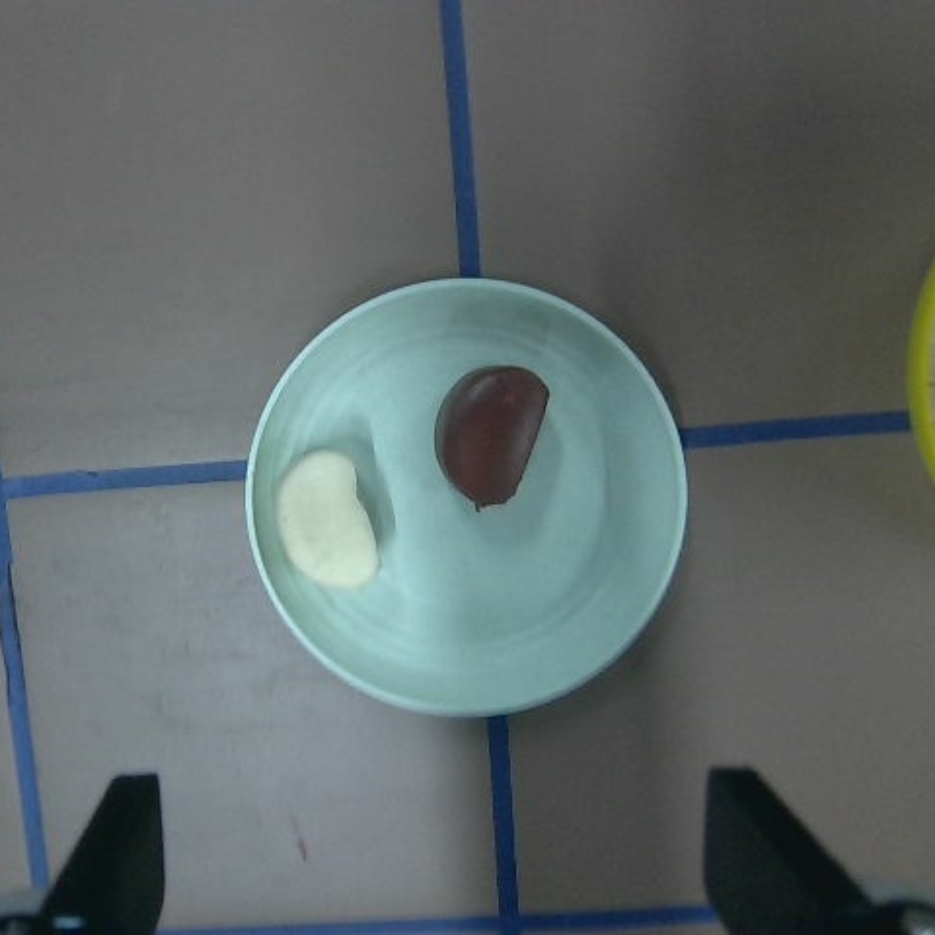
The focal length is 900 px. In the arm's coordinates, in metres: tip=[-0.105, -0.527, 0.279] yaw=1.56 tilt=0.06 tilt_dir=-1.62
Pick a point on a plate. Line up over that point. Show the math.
Plate: pixel (493, 608)
Spot straight below the gripper: (420, 529)
Gap right in the image ≈ 0.035 m
Gap up in the image ≈ -0.040 m
Image right, in the arm's axes = (cos(yaw), sin(yaw)) = (cos(1.56), sin(1.56)) = (0.011, 1.000)
Image up, in the arm's axes = (-sin(yaw), cos(yaw)) = (-1.000, 0.011)
Move = gap right × image right + gap up × image up = 0.035 × (0.011, 1.000) + (-0.040) × (-1.000, 0.011) = (0.040, 0.035) m
New position = tip + move = (-0.105, -0.527) + (0.040, 0.035) = (-0.065, -0.492) m
Length of the move = √(0.040² + 0.035²) = 0.053 m
Lined up before the move (within 0.02 m)? 0.053 ≥ 0.02, so no
